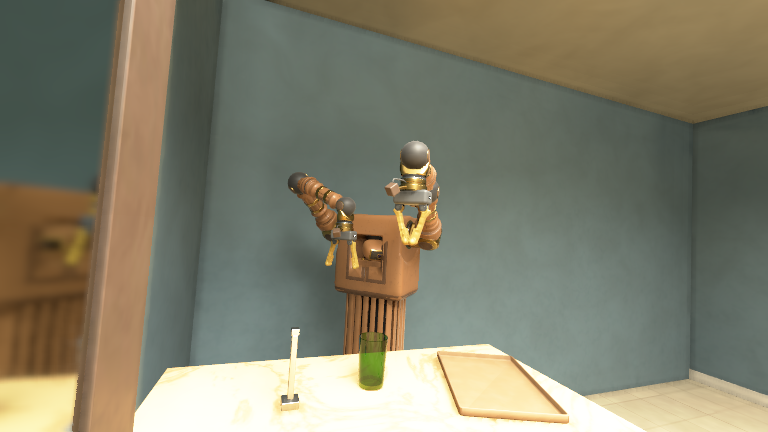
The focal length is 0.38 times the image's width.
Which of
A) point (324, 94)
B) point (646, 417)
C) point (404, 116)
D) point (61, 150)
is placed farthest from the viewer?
point (646, 417)

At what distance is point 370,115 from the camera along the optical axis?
6.707 feet

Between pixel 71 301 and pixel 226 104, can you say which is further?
pixel 226 104

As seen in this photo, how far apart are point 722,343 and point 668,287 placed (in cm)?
64.2

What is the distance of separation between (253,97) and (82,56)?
1837mm

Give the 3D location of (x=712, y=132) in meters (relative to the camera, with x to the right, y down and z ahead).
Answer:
(3.265, -0.830, 3.089)

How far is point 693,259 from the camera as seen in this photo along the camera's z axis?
3.154 metres

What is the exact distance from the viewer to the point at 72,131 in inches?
6.64

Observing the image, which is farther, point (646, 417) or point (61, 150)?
point (646, 417)

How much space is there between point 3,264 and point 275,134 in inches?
72.65

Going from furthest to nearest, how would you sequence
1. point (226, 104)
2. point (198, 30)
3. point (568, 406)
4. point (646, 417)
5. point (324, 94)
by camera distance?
1. point (646, 417)
2. point (324, 94)
3. point (226, 104)
4. point (198, 30)
5. point (568, 406)

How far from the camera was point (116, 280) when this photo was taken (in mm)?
220

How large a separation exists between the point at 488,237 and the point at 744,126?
2.794 metres

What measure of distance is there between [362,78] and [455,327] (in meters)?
1.825

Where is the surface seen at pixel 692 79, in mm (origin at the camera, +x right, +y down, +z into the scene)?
(2387, -1056, 2405)

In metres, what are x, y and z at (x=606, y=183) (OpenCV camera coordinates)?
(1.991, -0.291, 2.781)

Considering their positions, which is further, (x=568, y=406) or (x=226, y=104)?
(x=226, y=104)

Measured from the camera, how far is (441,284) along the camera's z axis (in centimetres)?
219.0

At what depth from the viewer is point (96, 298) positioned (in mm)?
203

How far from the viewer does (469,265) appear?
89.46 inches

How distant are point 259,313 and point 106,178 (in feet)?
5.792

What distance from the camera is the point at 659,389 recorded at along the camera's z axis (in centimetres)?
283.3

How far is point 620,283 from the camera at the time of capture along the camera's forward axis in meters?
2.808
